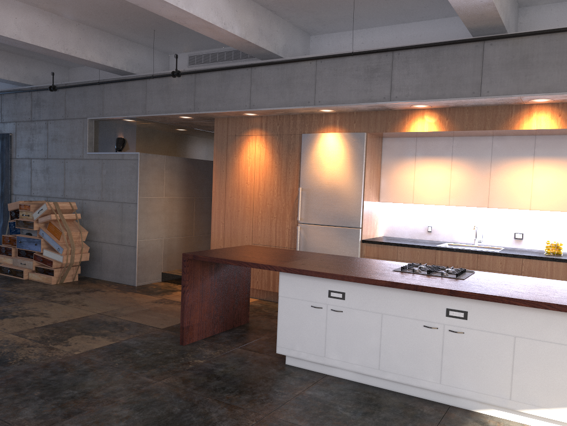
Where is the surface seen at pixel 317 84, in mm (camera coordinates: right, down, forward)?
(164, -1743, 6154)

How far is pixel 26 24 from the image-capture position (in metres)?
6.55

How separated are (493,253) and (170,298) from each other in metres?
4.47

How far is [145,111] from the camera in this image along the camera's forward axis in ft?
25.1

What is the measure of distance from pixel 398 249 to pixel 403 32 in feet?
9.70

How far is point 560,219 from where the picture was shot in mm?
5996

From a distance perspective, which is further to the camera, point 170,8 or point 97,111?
point 97,111

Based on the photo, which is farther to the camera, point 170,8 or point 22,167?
point 22,167

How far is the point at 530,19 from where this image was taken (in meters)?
5.87

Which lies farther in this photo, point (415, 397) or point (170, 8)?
point (170, 8)

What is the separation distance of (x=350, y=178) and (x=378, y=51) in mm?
1616

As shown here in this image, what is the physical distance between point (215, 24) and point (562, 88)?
12.2 ft

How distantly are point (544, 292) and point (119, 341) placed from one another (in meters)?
4.07

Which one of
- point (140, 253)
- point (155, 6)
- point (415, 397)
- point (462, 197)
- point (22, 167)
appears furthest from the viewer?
point (22, 167)

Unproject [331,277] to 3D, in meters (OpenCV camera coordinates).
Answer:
(0.23, 0.46, 4.20)

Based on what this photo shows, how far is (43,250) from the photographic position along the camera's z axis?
7888mm

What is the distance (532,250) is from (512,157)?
45.8 inches

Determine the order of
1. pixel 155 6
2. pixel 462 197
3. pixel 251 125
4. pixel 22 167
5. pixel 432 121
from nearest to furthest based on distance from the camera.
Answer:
pixel 155 6
pixel 432 121
pixel 462 197
pixel 251 125
pixel 22 167

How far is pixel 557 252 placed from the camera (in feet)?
18.5

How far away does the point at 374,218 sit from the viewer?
678 cm

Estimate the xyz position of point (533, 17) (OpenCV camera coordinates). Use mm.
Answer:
(2735, -2460, 5859)

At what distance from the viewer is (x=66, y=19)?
7039 mm

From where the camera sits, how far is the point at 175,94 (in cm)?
734
